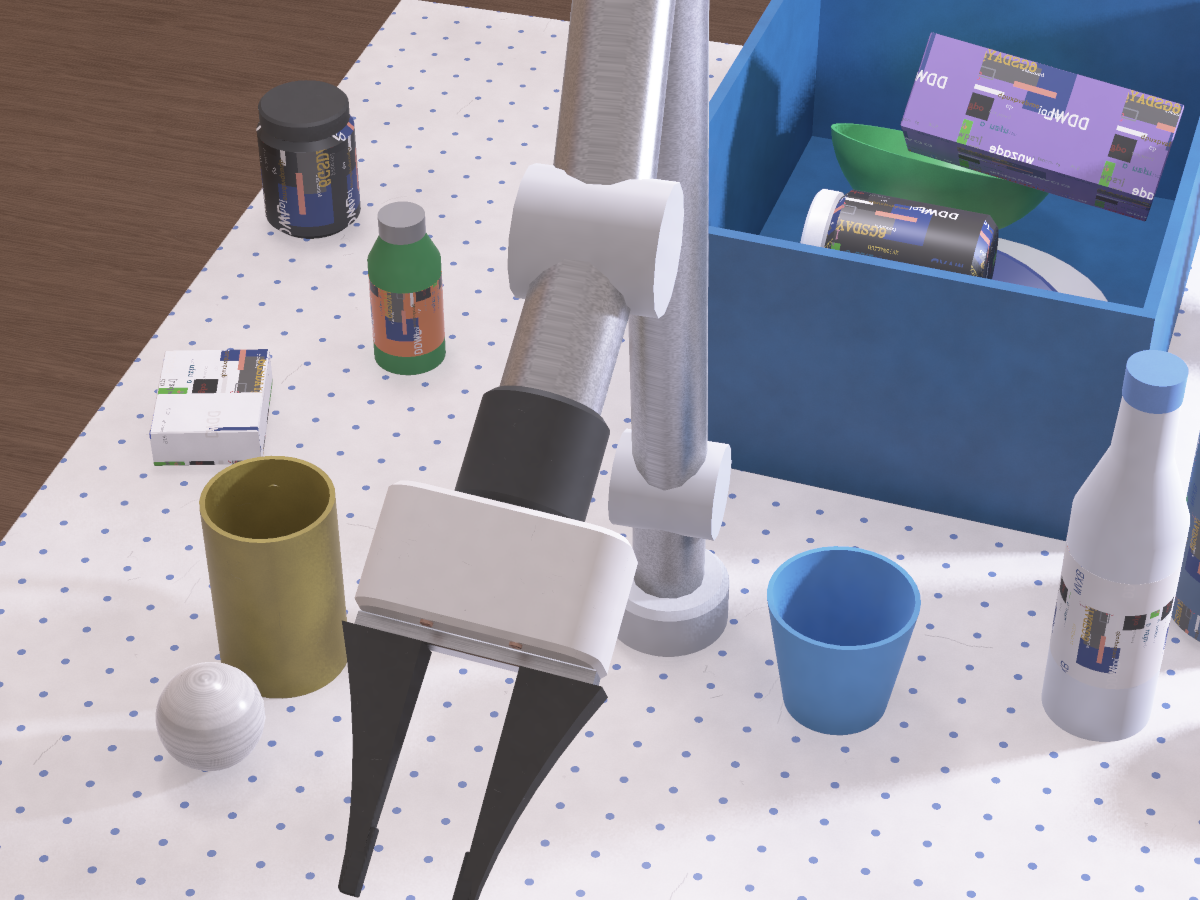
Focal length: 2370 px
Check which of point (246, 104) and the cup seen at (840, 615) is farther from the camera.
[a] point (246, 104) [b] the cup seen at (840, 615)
a

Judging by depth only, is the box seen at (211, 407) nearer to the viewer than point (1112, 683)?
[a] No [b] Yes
a

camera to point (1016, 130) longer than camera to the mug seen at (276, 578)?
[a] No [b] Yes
b

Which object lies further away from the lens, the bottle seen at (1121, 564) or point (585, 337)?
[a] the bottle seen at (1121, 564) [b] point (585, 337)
a

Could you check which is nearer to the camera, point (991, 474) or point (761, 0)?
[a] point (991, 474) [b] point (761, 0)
a

